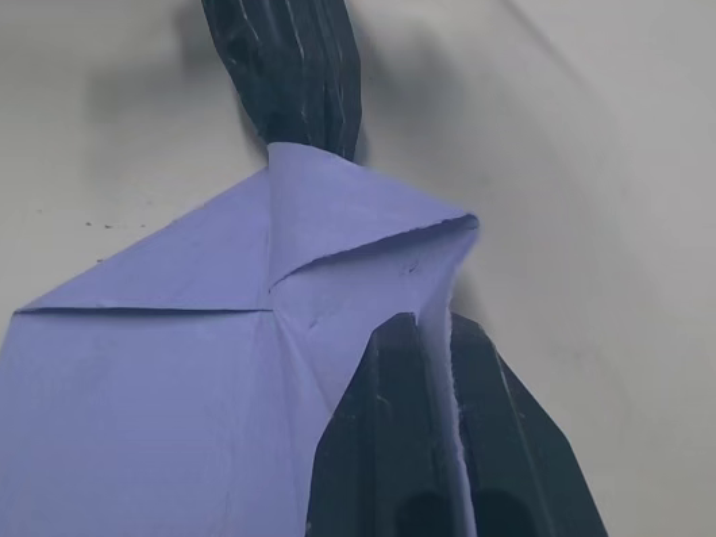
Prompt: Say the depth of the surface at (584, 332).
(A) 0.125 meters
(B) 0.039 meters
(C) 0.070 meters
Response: A

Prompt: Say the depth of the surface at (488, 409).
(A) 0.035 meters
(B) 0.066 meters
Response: B

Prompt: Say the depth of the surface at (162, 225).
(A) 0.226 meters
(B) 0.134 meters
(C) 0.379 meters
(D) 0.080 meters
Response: B

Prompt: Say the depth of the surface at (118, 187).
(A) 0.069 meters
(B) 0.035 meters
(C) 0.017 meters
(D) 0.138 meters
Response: D

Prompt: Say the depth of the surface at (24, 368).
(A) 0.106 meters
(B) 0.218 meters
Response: A

